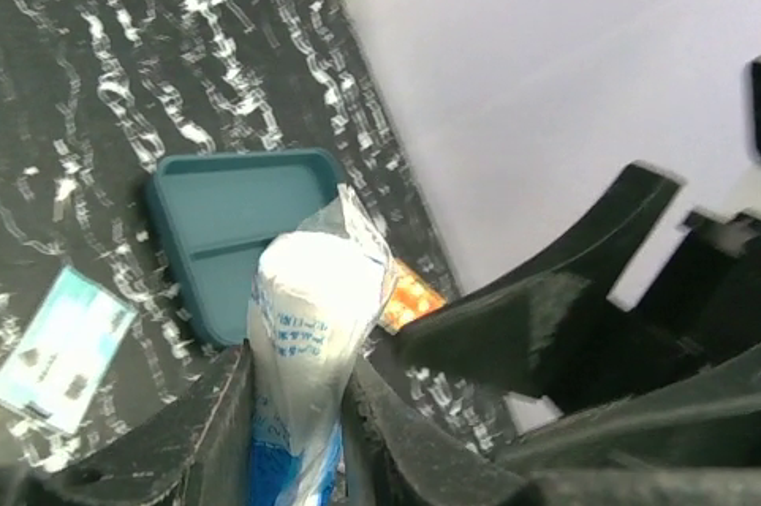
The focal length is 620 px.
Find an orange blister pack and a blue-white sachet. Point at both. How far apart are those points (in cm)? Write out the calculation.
Orange blister pack: at (407, 298), depth ≈ 66.1 cm
Blue-white sachet: at (62, 353), depth ≈ 40.1 cm
Difference in the image plane ≈ 26.8 cm
Depth difference = 66.1 - 40.1 = 26.0 cm
Total distance = sqrt(difference in the image plane^2 + depth difference^2) = sqrt(26.8^2 + 26.0^2) = 37.3 cm
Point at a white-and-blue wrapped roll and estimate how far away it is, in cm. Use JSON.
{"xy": [302, 361], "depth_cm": 12.6}
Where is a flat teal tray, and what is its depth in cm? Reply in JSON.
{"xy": [252, 219], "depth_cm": 55.7}
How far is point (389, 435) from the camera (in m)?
0.091
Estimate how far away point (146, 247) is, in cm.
47.5
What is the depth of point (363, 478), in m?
0.094
